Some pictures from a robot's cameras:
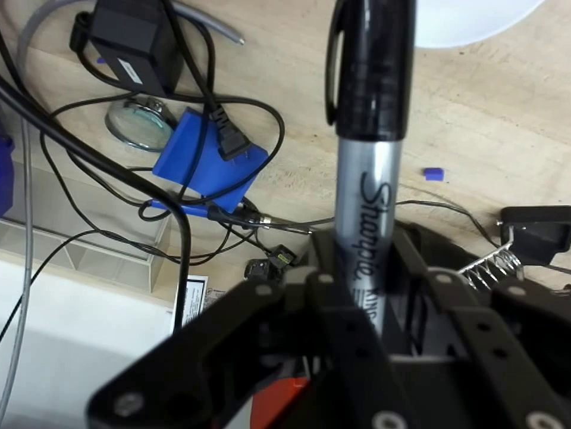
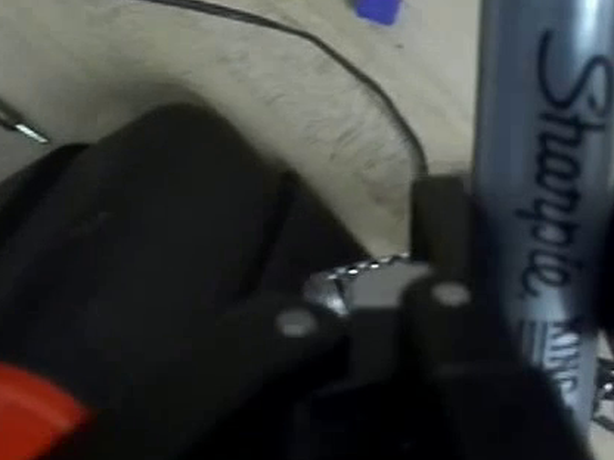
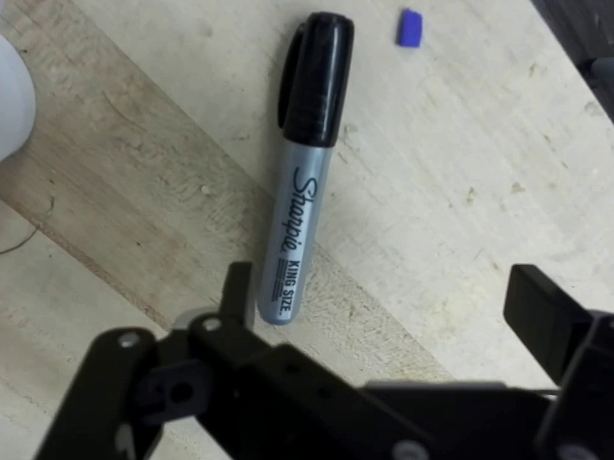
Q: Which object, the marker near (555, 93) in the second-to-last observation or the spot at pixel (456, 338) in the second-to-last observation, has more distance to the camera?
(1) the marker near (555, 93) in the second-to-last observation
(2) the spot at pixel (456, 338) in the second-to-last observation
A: 1
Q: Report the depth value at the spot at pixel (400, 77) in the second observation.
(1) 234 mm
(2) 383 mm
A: 2
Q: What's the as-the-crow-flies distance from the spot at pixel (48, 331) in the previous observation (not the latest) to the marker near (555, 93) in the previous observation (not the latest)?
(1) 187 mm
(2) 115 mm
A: 1
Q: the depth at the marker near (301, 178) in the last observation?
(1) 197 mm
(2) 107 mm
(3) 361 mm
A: 1
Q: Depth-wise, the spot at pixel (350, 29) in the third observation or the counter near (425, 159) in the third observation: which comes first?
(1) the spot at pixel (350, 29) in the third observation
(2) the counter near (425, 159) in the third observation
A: 1
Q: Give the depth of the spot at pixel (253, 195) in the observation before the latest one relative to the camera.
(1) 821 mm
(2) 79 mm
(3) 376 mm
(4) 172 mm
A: 3
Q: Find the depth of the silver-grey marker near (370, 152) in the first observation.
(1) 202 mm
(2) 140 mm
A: 2
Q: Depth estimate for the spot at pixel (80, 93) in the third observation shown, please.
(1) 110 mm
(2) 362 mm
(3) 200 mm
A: 3
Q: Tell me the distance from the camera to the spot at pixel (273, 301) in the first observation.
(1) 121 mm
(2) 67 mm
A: 1
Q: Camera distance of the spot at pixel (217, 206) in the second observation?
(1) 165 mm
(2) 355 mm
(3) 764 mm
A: 2
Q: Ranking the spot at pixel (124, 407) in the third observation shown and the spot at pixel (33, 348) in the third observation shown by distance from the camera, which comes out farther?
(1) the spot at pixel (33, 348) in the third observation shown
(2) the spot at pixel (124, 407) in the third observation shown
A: 1
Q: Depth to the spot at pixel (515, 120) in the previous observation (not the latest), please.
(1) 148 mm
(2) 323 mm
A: 1
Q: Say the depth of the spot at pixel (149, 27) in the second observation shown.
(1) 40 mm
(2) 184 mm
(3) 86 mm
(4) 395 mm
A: 4
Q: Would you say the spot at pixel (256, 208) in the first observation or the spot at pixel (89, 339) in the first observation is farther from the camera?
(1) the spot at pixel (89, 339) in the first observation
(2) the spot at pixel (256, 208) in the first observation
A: 1
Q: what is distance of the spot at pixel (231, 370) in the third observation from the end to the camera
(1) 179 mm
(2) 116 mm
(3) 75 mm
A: 2
